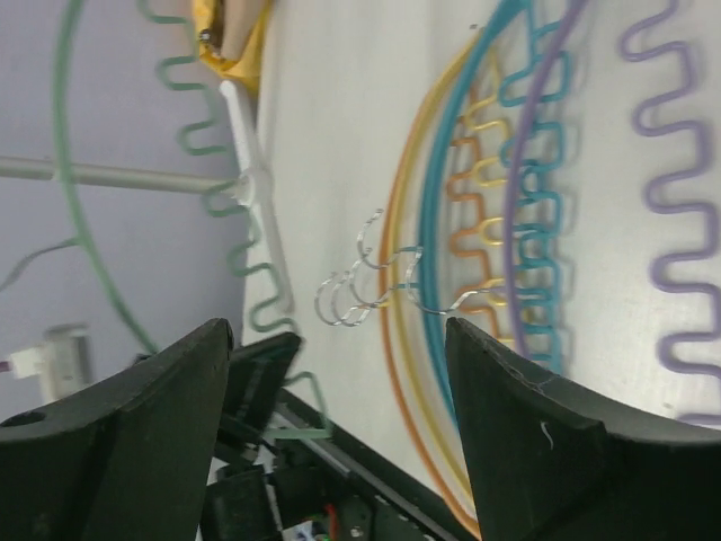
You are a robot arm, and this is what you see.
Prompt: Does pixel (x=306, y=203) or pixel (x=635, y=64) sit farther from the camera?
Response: pixel (x=306, y=203)

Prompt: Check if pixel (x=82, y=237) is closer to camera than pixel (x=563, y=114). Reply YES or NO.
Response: NO

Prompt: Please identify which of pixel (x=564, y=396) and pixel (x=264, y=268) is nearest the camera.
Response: pixel (x=564, y=396)

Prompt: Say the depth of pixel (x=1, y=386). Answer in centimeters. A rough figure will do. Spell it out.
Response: sixty-two centimetres

